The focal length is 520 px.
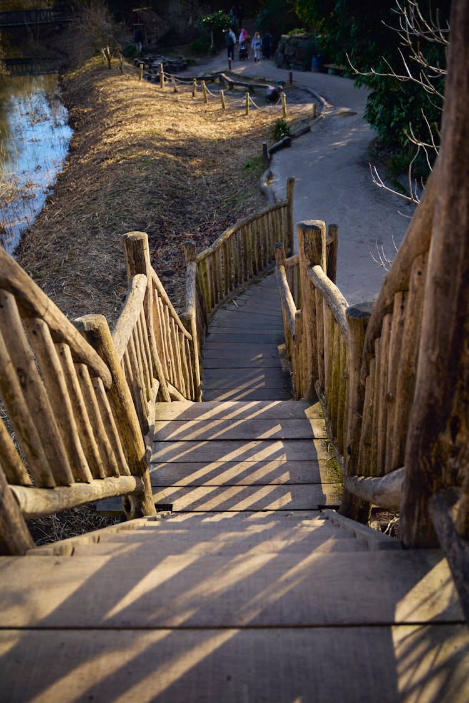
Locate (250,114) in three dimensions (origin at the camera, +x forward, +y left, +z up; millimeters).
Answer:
(18812, -578, 8612)

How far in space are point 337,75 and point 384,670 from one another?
980 inches

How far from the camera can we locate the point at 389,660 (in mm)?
1343

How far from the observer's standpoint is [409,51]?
9.95 metres

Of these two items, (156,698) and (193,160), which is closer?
(156,698)

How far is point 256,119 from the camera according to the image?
59.6 ft

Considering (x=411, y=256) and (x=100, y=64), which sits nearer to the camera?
(x=411, y=256)

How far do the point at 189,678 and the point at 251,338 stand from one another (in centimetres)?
603

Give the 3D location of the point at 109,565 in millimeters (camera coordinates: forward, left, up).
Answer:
(1686, 407, -696)

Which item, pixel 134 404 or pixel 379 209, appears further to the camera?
pixel 379 209

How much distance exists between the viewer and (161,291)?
386cm

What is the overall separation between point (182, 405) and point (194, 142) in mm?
14090

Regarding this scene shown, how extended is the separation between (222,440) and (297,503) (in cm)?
78

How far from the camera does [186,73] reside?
26.5m

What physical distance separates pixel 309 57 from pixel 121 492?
2535 cm

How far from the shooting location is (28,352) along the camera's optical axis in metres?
1.80

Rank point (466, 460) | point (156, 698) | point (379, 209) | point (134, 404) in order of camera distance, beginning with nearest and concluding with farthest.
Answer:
1. point (156, 698)
2. point (466, 460)
3. point (134, 404)
4. point (379, 209)

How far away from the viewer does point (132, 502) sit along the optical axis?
285 cm

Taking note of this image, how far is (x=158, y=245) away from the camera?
10.8 meters

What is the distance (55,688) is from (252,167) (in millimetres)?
13682

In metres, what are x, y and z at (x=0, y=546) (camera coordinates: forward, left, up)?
(1.71, 0.77, -0.64)

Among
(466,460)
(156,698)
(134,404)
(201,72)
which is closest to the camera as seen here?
(156,698)

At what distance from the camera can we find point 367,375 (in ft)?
8.11
